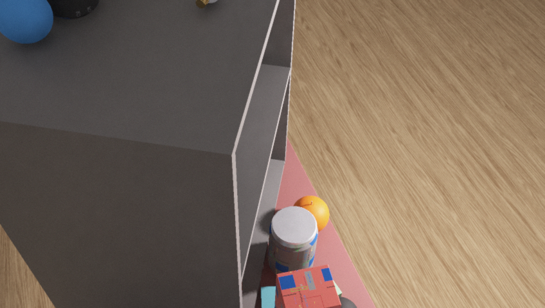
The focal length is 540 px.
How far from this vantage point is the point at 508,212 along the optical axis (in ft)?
7.056

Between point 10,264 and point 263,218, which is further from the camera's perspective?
point 10,264

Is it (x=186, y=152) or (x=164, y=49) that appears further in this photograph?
(x=164, y=49)

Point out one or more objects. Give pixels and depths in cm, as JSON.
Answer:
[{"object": "jar", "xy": [292, 240], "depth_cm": 88.8}]

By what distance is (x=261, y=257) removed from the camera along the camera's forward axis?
993 mm

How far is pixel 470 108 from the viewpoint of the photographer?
2535 mm

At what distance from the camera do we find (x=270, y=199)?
42.51 inches

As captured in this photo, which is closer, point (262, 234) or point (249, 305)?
point (249, 305)

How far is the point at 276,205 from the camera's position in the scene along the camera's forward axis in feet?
3.565

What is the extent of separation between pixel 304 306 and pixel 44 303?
4.721ft

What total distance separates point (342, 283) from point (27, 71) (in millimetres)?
658

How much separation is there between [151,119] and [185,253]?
0.638 ft

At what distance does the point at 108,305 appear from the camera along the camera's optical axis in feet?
2.568

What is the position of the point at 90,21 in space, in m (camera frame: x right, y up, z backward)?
(-0.204, 0.148, -0.598)

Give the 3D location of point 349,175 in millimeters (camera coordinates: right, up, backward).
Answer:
(323, -91, -2255)

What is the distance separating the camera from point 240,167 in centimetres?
79.9

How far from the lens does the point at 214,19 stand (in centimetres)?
60.6

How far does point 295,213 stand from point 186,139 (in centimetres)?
46.8
